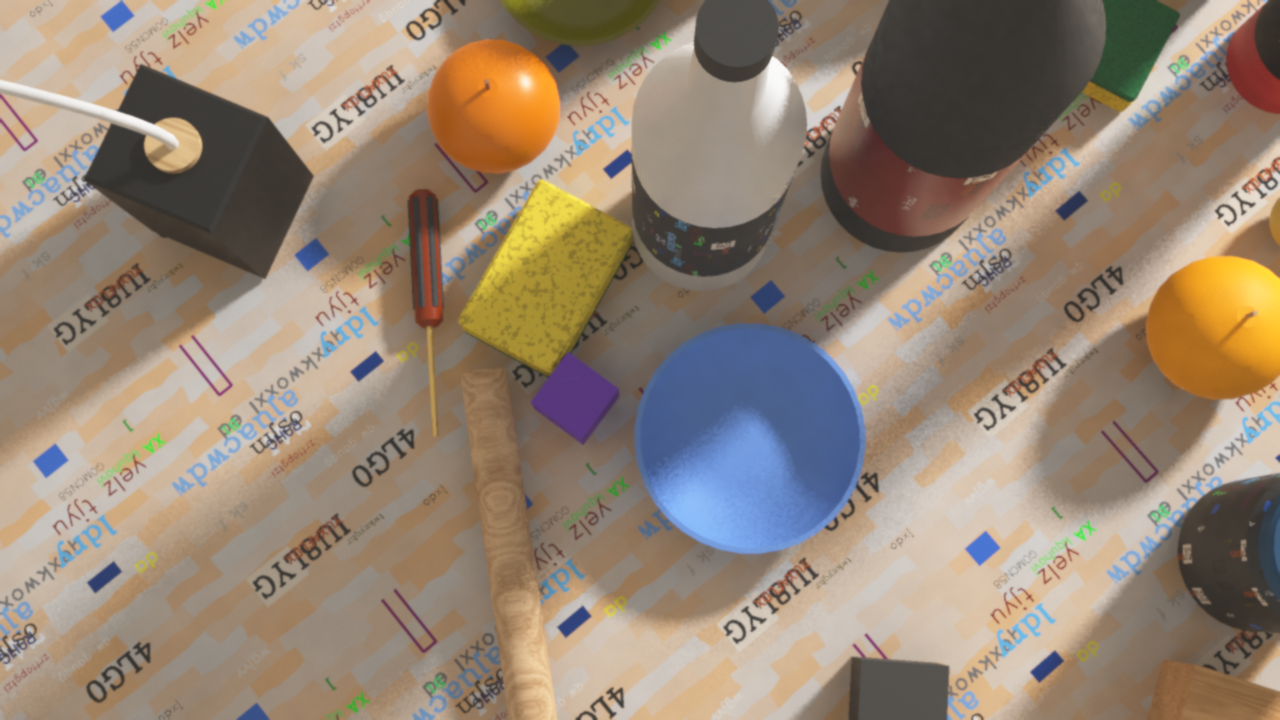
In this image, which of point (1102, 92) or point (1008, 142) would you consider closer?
point (1008, 142)

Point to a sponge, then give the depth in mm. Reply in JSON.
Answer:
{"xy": [546, 278], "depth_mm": 812}

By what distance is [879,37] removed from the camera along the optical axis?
64.9cm

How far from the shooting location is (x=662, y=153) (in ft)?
2.118

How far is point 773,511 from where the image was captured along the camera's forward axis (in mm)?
818

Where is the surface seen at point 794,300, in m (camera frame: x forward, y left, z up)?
(0.842, -0.085, 0.033)

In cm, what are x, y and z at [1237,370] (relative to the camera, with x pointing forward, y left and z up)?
(77.6, -30.2, -0.5)

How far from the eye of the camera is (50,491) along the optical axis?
825 mm

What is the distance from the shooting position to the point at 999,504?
2.711 ft

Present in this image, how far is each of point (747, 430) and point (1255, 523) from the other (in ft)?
0.844

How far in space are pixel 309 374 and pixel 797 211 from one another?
0.925 feet

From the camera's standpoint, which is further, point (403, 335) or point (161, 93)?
point (403, 335)

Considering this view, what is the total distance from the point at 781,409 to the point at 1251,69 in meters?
0.316

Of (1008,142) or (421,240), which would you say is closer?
(1008,142)

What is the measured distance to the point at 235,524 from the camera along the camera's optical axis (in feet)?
2.700

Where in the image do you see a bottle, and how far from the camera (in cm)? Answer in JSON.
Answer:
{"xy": [715, 148], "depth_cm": 62.5}

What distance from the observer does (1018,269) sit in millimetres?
845

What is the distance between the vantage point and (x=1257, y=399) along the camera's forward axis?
2.740 feet

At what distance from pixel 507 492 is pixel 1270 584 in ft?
1.228
